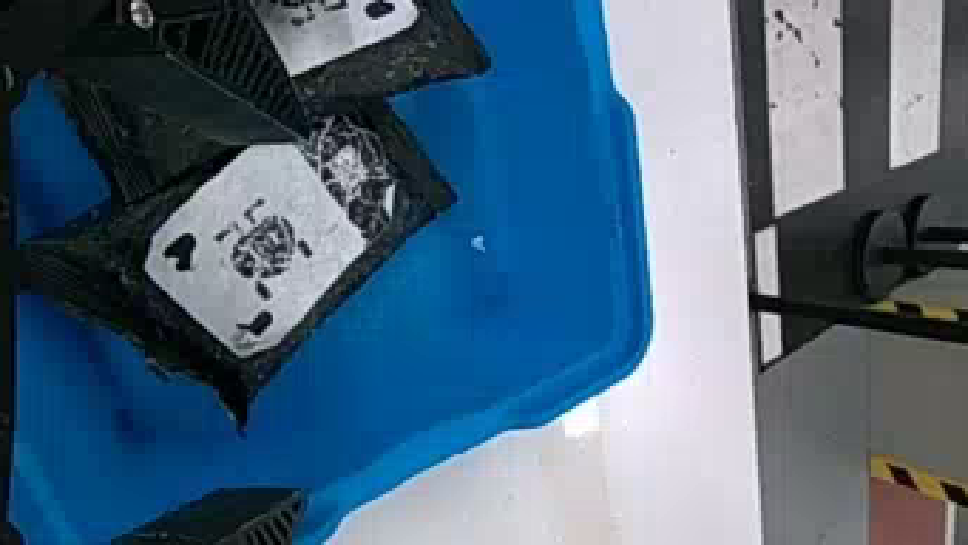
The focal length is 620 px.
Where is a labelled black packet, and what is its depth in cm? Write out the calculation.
Location: (211, 268)
Edges: (129, 338), (344, 112)
Apparent size = sqrt((344 - 129)**2 + (338 - 112)**2) = 312 px
True size ~ 10.7 cm
Depth = focal length * true size / apparent size = 620 * 10.7 / 312 = 21.3 cm
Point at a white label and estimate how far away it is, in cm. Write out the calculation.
Location: (262, 239)
Edges: (190, 314), (371, 133)
Apparent size = sqrt((371 - 190)**2 + (314 - 133)**2) = 256 px
True size ~ 9.3 cm
Depth = focal length * true size / apparent size = 620 * 9.3 / 256 = 22.5 cm
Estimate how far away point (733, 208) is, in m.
0.425
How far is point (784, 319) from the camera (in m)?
1.910
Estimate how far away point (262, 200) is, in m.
0.209
